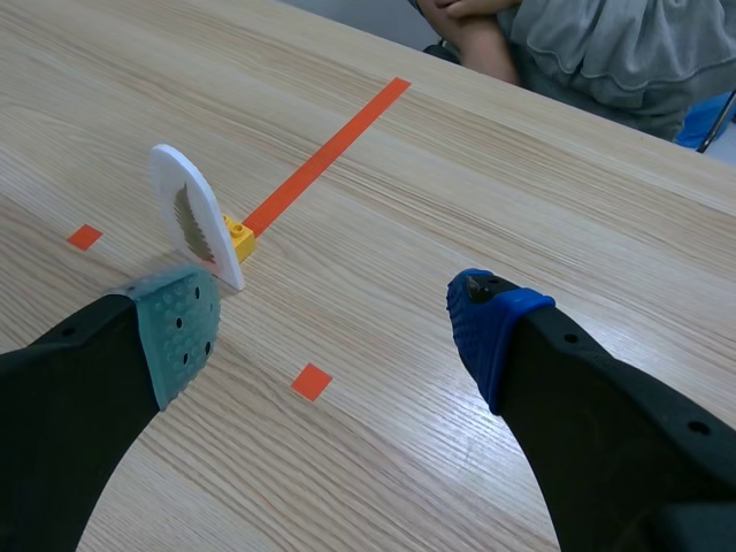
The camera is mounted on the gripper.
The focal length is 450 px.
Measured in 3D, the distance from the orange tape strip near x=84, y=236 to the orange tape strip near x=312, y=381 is 8.7 in.
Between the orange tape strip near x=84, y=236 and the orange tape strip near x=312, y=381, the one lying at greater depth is the orange tape strip near x=84, y=236.
